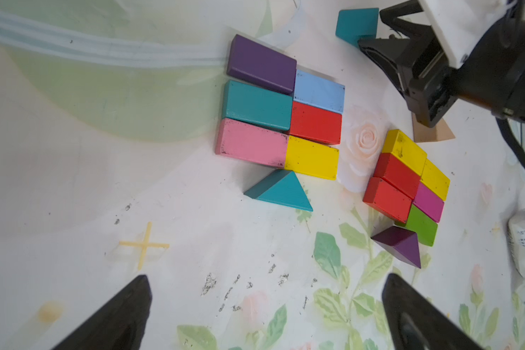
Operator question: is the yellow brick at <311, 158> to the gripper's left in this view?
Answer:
No
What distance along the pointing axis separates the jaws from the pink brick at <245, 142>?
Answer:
117 millimetres more.
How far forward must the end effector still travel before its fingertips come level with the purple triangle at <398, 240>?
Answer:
129 millimetres from the fingertips.
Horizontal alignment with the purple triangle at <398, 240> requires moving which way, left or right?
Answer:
Looks like right.
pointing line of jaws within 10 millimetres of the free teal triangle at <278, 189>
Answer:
No
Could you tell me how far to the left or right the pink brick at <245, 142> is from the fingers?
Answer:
Best guess: 20 millimetres left.
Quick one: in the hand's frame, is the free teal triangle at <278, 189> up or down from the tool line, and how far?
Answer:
Move 22 millimetres down.
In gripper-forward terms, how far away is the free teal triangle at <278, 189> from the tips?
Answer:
98 millimetres.
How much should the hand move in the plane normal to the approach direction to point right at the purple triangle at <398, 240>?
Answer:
It's 140 millimetres right and 106 millimetres down in the gripper's frame.
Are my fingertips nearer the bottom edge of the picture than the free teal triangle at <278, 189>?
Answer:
Yes.
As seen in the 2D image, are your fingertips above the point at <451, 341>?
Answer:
Yes.
